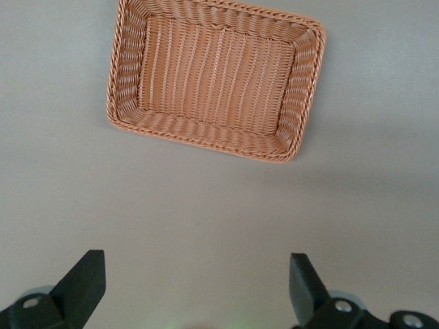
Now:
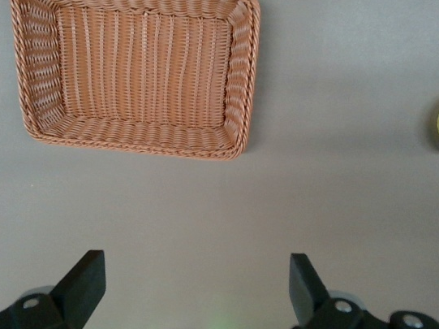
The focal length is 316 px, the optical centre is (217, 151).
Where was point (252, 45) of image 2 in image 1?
[316, 66]
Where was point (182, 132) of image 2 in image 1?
[239, 135]
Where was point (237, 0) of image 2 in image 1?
[307, 28]
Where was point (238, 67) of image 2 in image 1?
[297, 84]
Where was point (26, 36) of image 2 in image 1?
[123, 36]
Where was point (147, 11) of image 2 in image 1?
[225, 28]
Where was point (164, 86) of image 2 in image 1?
[228, 93]
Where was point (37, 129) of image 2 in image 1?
[116, 116]
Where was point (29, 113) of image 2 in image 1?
[113, 100]
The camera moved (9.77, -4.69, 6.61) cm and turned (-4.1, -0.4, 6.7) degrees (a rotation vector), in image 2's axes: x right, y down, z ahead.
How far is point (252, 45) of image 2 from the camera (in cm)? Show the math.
In image 1: (316, 66)
Lens distortion: small
Corrected for the turn = (316, 66) rotated by (4.1, 0.4, -6.7) degrees = (309, 30)
Shift in x = 309 − 252 = 57 px
Pixels from centre = 309 − 217 = 92 px
Depth = (focal length × move right − pixels from centre × move ahead) ÷ shift = (316 × 9.77 − 92 × 6.61) ÷ 57 = (3087.32 − 608.12) ÷ 57 = 2479.2 ÷ 57 = 43.5 cm
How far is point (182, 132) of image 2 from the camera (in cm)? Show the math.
In image 1: (239, 135)
Lens distortion: small
Corrected for the turn = (239, 135) rotated by (4.1, 0.4, -6.7) degrees = (238, 110)
Shift in x = 238 − 182 = 56 px
Pixels from centre = 238 − 217 = 21 px
Depth = (focal length × move right − pixels from centre × move ahead) ÷ shift = (316 × 9.77 − 21 × 6.61) ÷ 56 = (3087.32 − 138.81) ÷ 56 = 2948.51 ÷ 56 = 52.7 cm
